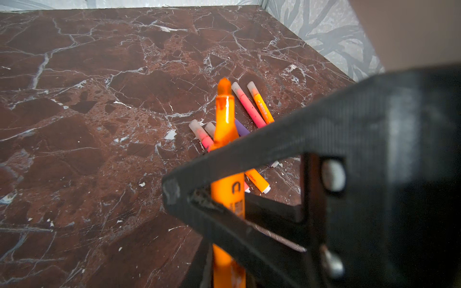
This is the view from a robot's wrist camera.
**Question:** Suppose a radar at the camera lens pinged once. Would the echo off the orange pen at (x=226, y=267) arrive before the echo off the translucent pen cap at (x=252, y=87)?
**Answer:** Yes.

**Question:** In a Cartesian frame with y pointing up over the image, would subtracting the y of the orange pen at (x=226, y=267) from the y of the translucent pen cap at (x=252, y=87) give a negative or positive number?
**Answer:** Positive.

